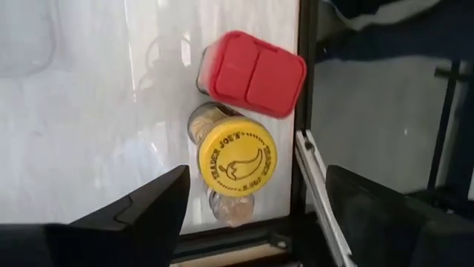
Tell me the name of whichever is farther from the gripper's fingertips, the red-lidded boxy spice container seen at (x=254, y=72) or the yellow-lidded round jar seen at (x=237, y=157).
red-lidded boxy spice container
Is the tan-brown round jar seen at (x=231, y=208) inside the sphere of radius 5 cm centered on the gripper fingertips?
No
